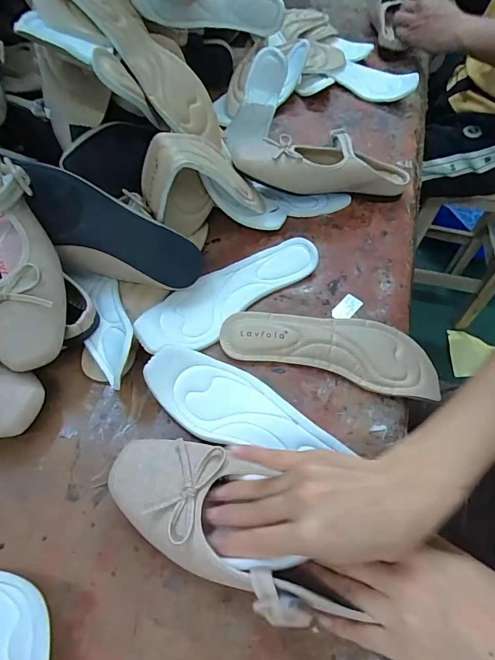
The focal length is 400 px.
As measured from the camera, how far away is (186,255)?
1.409 ft

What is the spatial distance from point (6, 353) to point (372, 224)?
17.35 inches

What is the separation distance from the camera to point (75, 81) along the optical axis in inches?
16.61

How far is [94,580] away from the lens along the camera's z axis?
304 mm

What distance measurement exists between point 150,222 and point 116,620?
349 millimetres

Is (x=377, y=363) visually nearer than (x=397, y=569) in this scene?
No

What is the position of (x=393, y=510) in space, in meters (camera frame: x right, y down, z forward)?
(0.094, 0.116, 0.256)

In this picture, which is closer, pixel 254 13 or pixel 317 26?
pixel 254 13

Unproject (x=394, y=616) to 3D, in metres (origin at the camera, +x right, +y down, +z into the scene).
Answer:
(0.095, 0.185, 0.257)

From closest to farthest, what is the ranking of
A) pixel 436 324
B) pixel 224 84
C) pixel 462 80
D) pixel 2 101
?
pixel 2 101 < pixel 224 84 < pixel 462 80 < pixel 436 324

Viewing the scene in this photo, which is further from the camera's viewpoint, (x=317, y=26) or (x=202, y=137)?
(x=317, y=26)

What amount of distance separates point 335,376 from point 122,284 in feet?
0.820

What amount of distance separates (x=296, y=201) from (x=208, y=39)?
1.138 ft

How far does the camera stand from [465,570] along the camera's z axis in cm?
26.4

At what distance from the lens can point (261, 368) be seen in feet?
1.330

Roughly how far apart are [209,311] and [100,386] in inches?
5.35

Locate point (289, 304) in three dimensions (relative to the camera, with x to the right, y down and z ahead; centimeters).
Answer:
(4.8, -2.9, 45.3)

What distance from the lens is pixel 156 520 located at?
291 mm

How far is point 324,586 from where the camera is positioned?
0.285 meters

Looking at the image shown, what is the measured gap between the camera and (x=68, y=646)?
283 millimetres

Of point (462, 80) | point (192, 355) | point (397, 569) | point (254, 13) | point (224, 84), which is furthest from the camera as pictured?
point (462, 80)

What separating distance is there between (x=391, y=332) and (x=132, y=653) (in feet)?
1.164

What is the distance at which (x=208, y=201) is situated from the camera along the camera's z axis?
1.579 ft
